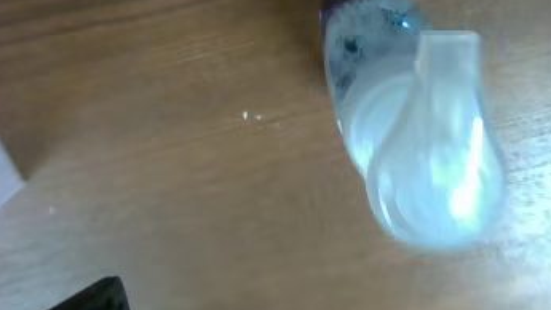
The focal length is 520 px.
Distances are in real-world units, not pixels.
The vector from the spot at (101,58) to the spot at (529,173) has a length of 253 mm.
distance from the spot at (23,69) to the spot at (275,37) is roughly 134 mm
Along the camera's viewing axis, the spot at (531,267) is 324 mm out.
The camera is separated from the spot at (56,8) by 278 mm.
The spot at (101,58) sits 287 mm from the camera.
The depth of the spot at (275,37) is 275 mm.
